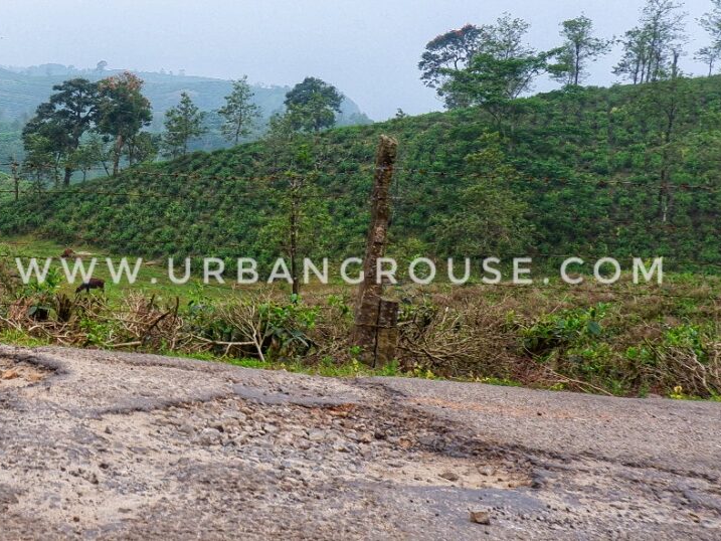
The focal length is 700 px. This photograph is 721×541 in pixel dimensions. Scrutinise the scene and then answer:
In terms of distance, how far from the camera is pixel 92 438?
3168 millimetres

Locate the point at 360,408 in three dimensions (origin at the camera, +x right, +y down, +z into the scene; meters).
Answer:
(0.00, 0.83, 4.20)

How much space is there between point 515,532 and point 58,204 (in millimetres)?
35784

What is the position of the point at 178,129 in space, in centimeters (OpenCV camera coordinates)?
(-1171, -909, 4463)

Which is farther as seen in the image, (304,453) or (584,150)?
(584,150)

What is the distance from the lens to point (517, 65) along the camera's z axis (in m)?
29.5

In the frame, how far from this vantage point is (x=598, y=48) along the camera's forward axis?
43130 millimetres

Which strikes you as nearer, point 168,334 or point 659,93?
point 168,334

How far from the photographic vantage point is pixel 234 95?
158ft

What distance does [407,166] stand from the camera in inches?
1303

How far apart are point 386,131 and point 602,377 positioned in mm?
33929

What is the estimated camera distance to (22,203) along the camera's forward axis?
122ft

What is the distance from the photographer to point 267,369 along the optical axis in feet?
17.5

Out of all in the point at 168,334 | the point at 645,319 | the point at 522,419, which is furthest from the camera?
the point at 645,319

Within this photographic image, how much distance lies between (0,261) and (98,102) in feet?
105

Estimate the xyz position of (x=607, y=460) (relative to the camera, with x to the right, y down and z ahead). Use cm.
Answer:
(124, 95, 356)

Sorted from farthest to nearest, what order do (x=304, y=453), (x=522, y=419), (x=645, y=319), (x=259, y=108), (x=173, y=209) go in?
1. (x=259, y=108)
2. (x=173, y=209)
3. (x=645, y=319)
4. (x=522, y=419)
5. (x=304, y=453)

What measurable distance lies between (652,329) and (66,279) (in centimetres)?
841

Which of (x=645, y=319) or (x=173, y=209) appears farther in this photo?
(x=173, y=209)

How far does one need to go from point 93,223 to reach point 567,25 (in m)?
31.0

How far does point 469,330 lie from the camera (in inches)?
288

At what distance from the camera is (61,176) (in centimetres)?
4800

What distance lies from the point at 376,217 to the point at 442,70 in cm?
2683
